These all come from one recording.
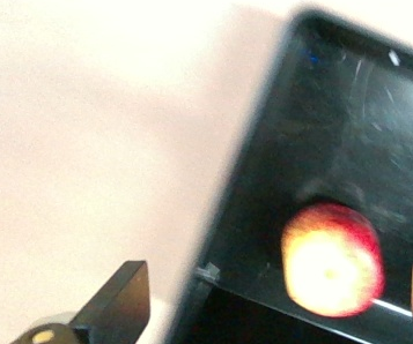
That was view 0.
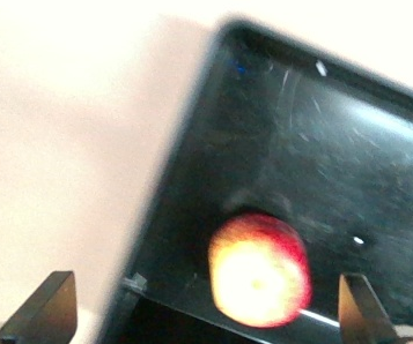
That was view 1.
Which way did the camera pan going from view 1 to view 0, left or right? left
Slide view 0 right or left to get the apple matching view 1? left
